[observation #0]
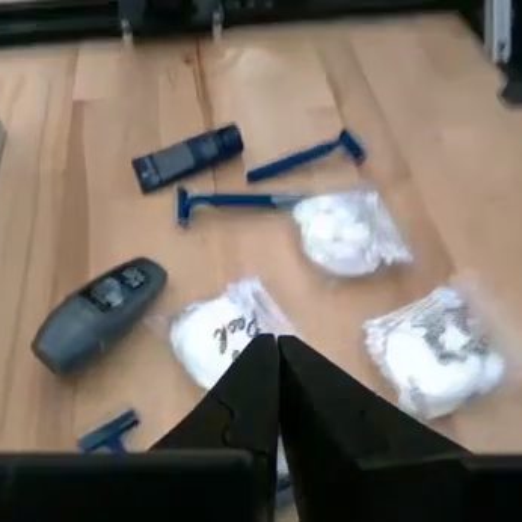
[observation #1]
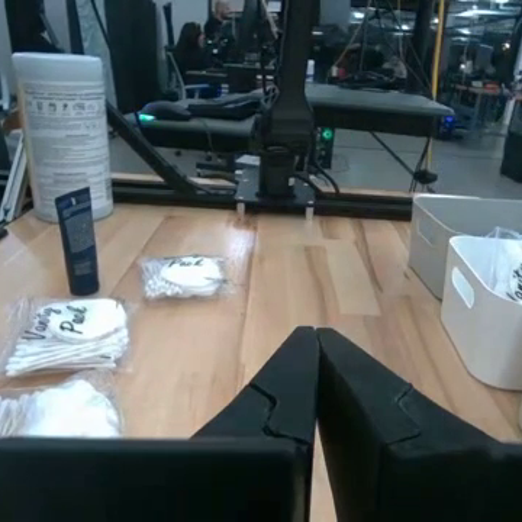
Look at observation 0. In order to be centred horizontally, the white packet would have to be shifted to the left.
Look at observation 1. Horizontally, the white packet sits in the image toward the left.
